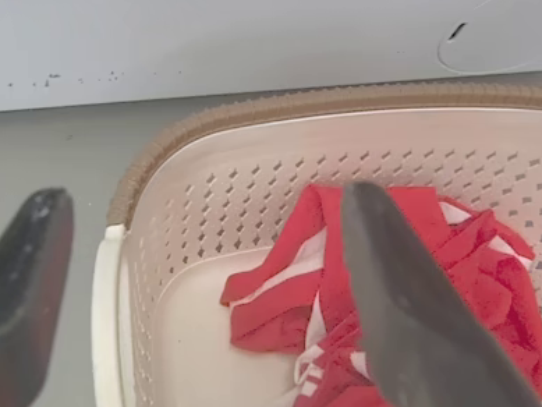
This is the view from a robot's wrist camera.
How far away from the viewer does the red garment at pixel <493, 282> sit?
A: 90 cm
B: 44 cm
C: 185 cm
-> B
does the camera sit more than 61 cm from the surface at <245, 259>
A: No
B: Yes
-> A
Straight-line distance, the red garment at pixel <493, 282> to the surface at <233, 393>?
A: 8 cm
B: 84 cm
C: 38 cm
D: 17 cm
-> D
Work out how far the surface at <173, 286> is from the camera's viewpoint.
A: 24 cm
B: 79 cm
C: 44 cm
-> C
